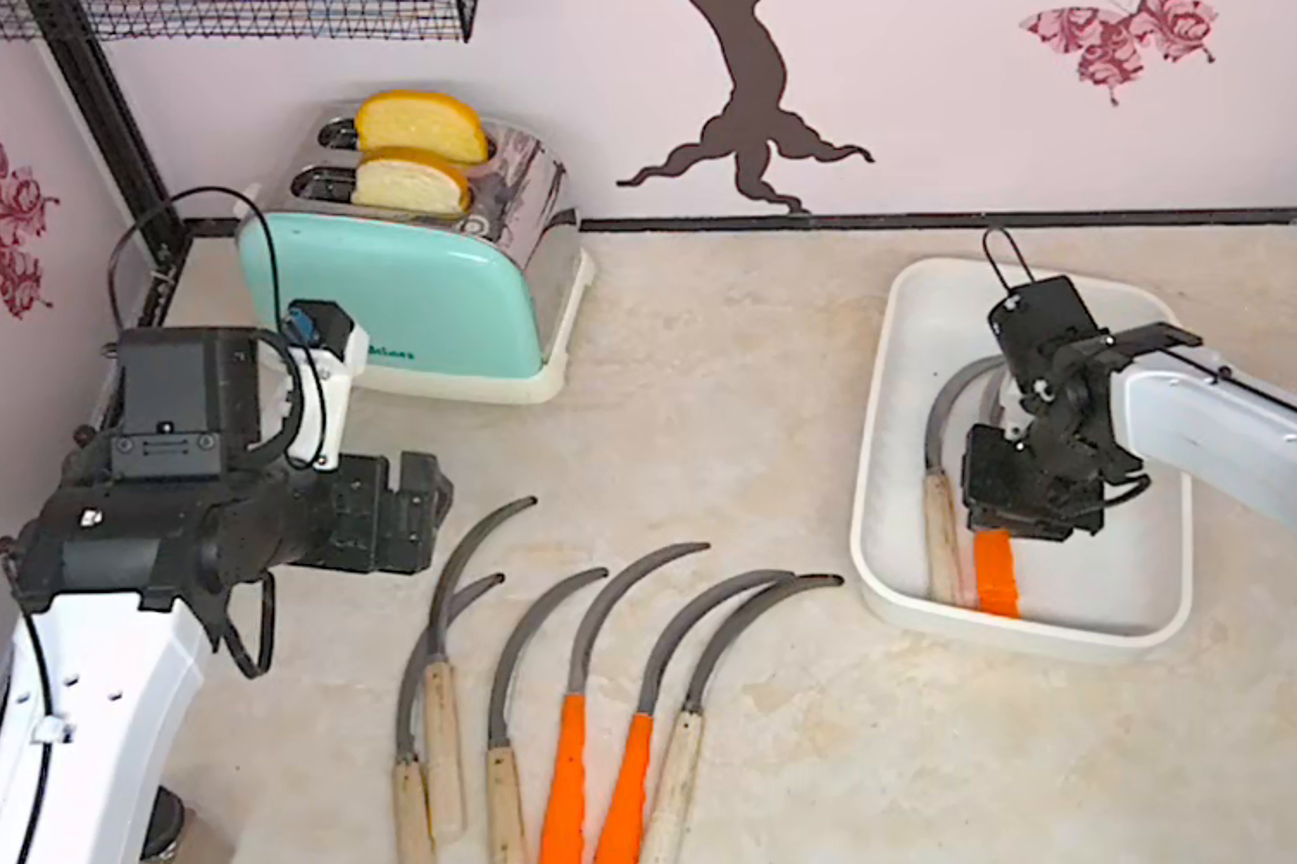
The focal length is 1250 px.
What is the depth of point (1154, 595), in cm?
96.3
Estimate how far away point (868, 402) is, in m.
1.015
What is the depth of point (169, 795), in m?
0.785
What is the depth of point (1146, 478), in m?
0.813
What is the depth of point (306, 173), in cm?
102.5
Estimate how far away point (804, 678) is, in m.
0.941
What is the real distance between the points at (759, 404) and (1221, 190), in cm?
55.4
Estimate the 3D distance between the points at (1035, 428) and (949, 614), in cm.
15.0
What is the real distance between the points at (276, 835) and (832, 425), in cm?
53.6
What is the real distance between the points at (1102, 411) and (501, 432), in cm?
54.8
